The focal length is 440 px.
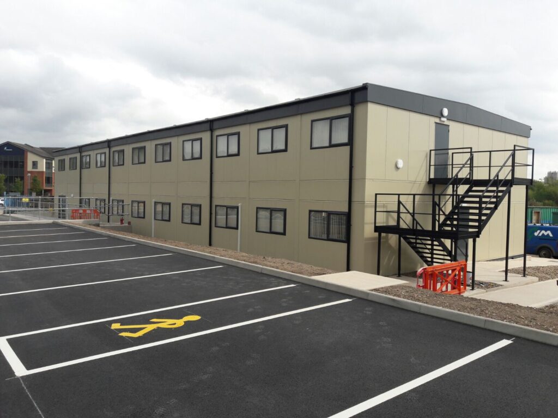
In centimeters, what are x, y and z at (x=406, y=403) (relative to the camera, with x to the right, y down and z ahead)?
(144, 219, 495)

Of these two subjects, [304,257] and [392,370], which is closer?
[392,370]

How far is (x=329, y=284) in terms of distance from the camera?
10.4 metres

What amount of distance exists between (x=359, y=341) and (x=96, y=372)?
12.5 feet

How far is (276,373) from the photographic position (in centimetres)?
568

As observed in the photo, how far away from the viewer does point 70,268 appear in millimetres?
12703

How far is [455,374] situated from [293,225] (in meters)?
12.6

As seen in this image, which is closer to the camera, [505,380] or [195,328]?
[505,380]

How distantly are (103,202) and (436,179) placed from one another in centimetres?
2571

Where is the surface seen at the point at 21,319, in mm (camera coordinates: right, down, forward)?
(-4639, 1988, 7938)

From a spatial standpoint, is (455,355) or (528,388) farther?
(455,355)

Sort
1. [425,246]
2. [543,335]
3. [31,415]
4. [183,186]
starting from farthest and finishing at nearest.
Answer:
1. [183,186]
2. [425,246]
3. [543,335]
4. [31,415]

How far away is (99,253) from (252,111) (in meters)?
9.09

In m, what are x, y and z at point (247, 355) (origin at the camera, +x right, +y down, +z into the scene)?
(-0.45, 2.09, 6.30)

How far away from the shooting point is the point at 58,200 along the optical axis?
131ft

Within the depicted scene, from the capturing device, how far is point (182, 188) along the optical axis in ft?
82.8

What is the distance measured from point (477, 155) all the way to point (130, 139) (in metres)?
21.8

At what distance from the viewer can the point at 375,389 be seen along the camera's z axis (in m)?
5.28

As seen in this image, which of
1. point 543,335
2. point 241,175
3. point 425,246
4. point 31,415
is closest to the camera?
point 31,415

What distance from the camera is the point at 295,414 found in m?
4.69

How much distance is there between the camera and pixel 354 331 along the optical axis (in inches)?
292

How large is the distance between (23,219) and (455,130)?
94.7ft

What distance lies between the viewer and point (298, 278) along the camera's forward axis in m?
11.2
